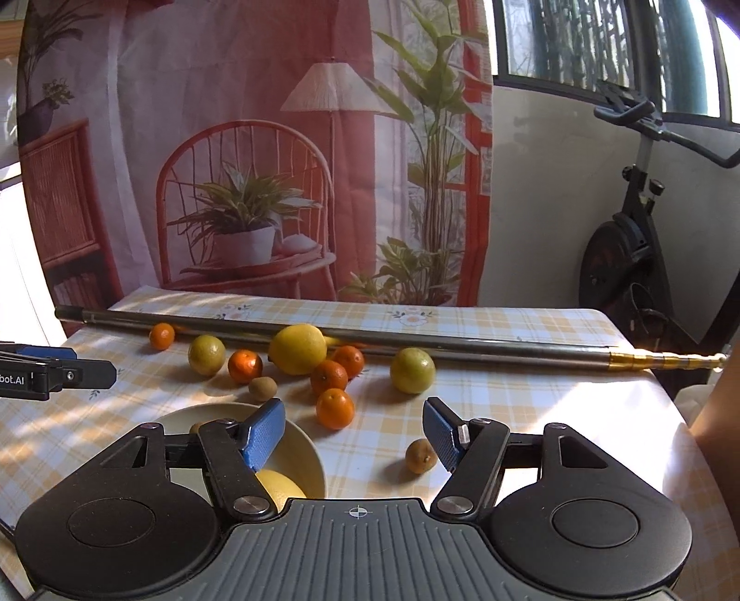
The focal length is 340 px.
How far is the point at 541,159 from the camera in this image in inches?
44.29

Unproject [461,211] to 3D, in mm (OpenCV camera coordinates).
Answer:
(304, -322, 925)

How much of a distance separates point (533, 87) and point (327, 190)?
1.046m

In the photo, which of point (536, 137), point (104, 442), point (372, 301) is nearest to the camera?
point (104, 442)

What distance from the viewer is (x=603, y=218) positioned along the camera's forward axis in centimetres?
113.7

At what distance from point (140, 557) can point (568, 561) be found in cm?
6.8

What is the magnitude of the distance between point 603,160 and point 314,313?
136.5cm

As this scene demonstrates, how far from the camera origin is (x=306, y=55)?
0.587 metres

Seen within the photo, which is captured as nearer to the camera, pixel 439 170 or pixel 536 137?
pixel 439 170

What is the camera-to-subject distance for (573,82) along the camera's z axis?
99.9cm

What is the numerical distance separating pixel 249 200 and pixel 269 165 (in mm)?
91

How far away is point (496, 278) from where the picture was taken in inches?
54.85

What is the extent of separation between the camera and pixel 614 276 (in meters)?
0.908

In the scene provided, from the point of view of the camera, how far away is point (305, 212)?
0.777 m

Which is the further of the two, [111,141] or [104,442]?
[111,141]

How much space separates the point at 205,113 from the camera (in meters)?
0.578

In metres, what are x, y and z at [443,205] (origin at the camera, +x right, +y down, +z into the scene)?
(0.245, -0.325, 0.899)

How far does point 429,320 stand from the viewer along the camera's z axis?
0.490 metres

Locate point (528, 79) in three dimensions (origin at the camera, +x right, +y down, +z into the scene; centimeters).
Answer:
(72.3, -101.8, 103.9)

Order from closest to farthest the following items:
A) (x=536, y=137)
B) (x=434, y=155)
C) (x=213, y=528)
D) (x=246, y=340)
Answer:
(x=213, y=528) < (x=246, y=340) < (x=434, y=155) < (x=536, y=137)

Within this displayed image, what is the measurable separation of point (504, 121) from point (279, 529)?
57.53 inches

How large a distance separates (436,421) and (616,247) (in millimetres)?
1209

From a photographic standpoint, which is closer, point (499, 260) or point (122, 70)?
point (122, 70)
